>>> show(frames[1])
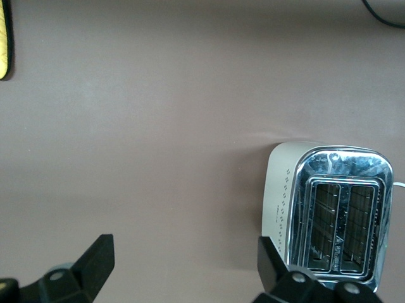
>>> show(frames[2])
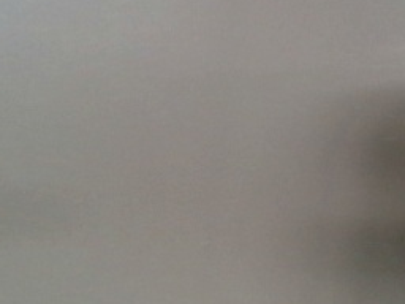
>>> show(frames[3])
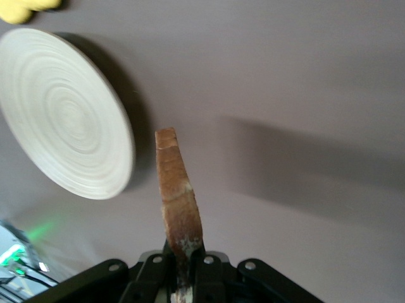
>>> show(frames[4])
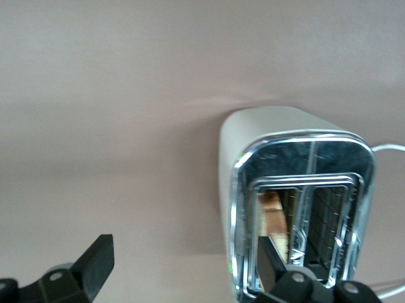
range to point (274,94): 39.7 cm
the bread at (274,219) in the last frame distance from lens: 26.2 cm
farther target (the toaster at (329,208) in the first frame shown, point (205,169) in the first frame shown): point (205,169) in the first frame shown
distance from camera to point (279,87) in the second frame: 48.6 cm
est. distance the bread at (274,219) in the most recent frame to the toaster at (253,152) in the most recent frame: 7.9 cm
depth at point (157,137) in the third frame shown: 19.0 cm
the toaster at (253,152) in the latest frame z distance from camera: 24.0 cm
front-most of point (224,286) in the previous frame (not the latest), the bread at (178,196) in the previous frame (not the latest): point (224,286) in the previous frame (not the latest)
